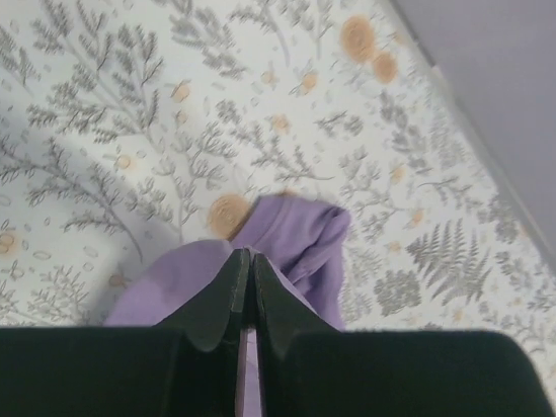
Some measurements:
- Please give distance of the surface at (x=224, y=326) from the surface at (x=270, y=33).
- 0.300 m
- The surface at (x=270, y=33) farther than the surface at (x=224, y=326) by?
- 0.249 m
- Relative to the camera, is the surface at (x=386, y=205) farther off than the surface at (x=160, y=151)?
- yes
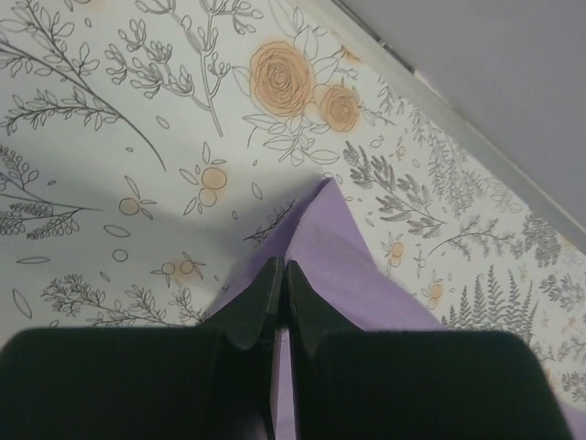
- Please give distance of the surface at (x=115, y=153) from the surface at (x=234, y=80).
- 0.068 m
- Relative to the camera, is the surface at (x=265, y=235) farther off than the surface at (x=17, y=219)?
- yes
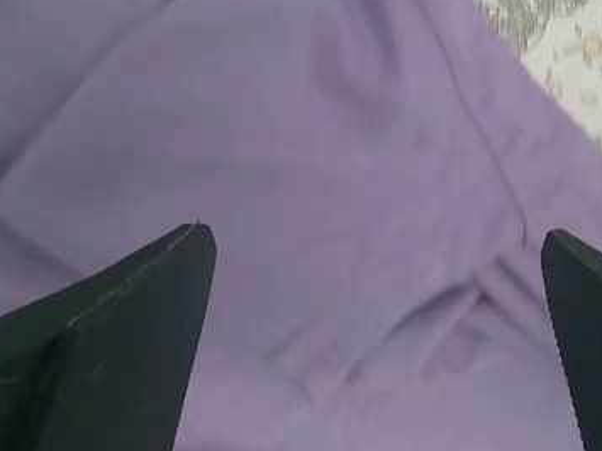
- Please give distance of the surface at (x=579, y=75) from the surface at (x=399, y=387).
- 0.151 m
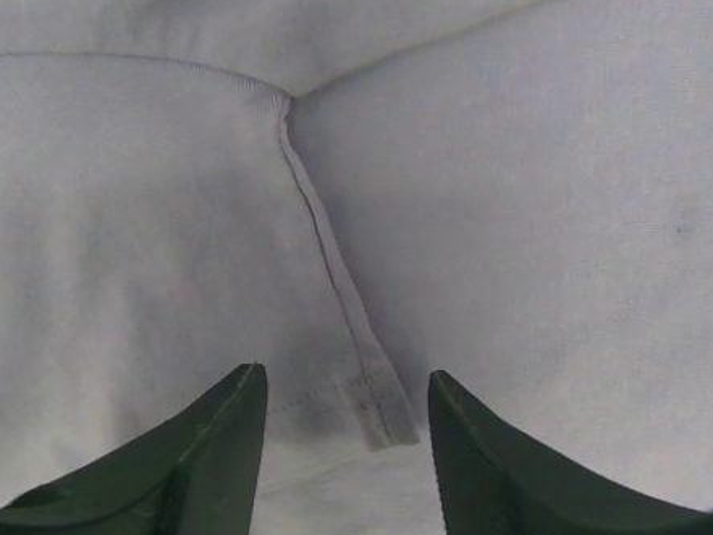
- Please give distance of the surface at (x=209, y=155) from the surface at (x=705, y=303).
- 0.117 m
